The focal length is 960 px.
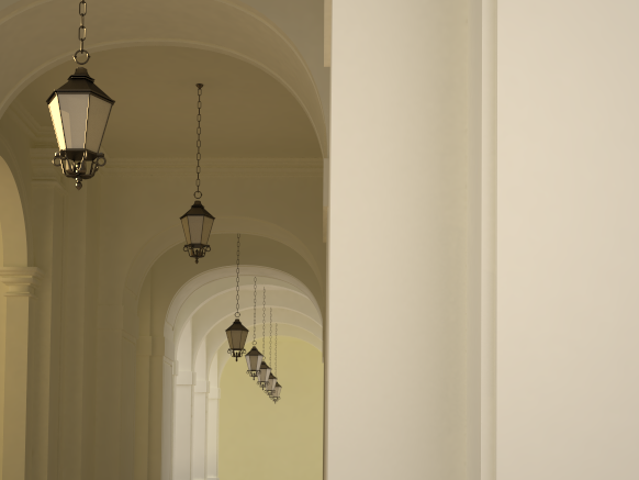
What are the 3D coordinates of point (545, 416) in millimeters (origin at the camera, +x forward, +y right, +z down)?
(3414, 808, 629)

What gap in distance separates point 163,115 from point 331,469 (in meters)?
12.2

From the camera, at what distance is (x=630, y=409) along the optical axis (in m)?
3.42

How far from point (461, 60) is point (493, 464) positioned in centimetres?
167

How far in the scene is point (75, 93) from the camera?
7.02 meters

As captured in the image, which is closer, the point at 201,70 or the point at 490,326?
the point at 490,326

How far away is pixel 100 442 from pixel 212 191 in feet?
16.0

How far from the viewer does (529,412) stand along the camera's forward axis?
3.42 metres

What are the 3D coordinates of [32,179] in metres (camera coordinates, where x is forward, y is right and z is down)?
(15.68, -4.61, -0.95)

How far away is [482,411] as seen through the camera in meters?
3.45

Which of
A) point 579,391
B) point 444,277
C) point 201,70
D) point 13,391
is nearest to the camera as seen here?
point 579,391

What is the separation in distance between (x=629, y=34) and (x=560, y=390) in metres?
1.32

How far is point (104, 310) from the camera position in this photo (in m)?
17.0

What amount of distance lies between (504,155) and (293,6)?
576 centimetres

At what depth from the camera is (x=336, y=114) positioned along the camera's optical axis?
13.4 feet

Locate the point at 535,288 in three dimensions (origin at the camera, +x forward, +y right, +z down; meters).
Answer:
(3.51, 0.78, 0.18)

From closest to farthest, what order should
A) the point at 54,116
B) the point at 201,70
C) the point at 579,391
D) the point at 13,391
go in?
the point at 579,391, the point at 54,116, the point at 201,70, the point at 13,391

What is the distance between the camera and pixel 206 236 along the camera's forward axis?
1363 centimetres

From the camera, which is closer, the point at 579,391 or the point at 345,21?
the point at 579,391

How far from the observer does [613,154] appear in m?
3.62

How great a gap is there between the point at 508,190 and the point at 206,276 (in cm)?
1901

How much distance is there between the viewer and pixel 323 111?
8.84 m

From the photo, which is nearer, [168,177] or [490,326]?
[490,326]
